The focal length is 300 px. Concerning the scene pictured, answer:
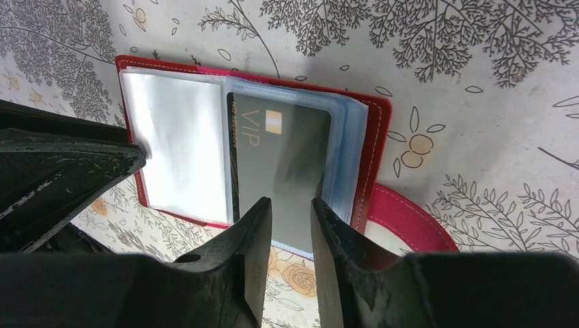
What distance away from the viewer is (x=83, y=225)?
12.32 inches

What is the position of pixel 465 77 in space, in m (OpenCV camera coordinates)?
(0.064, -0.033, 0.109)

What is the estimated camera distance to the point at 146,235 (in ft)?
0.858

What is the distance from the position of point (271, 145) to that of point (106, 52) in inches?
5.20

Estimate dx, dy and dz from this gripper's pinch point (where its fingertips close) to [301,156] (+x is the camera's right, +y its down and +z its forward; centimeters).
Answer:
(0.5, -2.3, -0.6)

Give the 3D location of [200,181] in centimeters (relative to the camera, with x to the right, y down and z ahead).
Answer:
(-5.8, 0.9, 18.5)

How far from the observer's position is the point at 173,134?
0.580 ft

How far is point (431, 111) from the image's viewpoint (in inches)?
4.67

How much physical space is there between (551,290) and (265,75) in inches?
5.28

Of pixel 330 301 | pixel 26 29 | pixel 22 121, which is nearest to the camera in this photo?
pixel 330 301

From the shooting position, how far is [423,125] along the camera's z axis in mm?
122

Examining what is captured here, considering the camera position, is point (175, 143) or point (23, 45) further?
point (23, 45)

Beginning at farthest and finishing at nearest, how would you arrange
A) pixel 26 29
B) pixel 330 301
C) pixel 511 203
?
pixel 26 29
pixel 511 203
pixel 330 301

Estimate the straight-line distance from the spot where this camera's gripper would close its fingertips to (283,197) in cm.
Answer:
1.1

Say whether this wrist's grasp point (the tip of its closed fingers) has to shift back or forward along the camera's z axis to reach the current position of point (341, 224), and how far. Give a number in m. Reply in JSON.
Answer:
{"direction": "back", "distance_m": 0.046}

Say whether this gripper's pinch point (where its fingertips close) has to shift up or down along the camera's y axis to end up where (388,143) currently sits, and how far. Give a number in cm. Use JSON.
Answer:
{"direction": "up", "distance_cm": 2.9}

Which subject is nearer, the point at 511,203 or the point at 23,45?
the point at 511,203

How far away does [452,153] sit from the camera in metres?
0.122

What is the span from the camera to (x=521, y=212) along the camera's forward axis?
0.391ft

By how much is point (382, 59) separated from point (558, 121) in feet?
0.214

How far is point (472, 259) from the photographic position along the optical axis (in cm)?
3.3

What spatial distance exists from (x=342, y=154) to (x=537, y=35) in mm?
78

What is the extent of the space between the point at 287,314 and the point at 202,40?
0.192 metres

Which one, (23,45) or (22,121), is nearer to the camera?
(22,121)

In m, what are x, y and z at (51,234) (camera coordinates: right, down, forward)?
(-0.128, 0.036, 0.156)

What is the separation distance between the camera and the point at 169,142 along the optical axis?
0.591 ft

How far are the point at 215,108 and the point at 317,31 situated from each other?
0.215 ft
